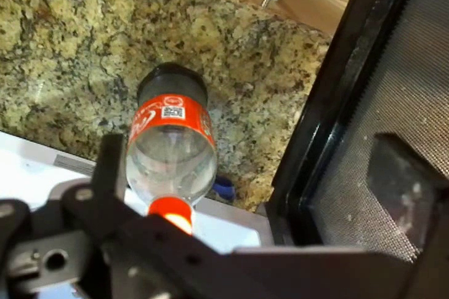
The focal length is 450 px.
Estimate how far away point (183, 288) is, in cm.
7.8
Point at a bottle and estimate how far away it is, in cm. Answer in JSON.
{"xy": [172, 149], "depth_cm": 33.9}
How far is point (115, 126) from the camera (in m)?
0.507
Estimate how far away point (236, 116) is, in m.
0.498
